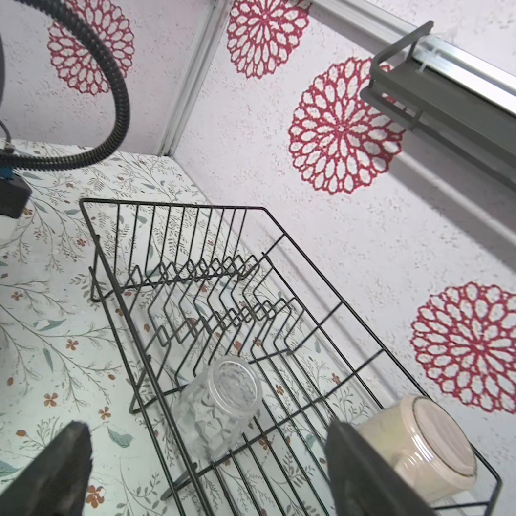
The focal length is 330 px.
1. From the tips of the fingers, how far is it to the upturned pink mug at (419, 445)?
approximately 12.6 inches
